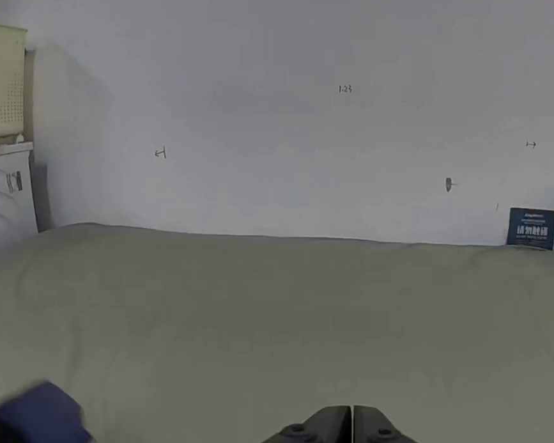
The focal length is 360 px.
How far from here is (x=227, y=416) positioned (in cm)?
37.3

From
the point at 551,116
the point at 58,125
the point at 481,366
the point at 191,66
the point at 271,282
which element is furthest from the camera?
the point at 58,125

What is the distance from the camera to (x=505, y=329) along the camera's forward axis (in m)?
0.496

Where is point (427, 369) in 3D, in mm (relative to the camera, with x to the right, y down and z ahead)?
(197, 198, 427)

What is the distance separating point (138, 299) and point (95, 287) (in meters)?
0.139

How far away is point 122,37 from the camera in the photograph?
3.897 feet

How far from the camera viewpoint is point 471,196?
1021 mm

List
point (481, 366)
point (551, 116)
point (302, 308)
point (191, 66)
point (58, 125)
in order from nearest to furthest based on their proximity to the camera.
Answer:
point (481, 366) < point (302, 308) < point (551, 116) < point (191, 66) < point (58, 125)

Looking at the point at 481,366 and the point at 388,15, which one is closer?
the point at 481,366

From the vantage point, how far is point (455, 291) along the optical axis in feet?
2.179

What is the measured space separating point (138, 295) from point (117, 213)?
29.46 inches

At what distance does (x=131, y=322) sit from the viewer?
1.943ft

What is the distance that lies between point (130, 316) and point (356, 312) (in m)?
0.403

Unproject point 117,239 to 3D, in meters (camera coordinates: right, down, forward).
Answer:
(-0.526, 0.050, 1.131)

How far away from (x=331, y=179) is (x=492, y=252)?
538mm

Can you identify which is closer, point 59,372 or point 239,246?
point 59,372

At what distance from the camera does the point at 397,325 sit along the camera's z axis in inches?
21.74

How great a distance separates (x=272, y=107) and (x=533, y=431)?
106.4cm

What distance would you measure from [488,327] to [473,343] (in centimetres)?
6.5

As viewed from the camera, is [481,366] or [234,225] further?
[234,225]

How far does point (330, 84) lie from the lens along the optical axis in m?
1.059

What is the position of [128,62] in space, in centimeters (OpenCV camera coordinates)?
(-56.2, -57.7, 120.3)

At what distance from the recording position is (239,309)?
63.5cm
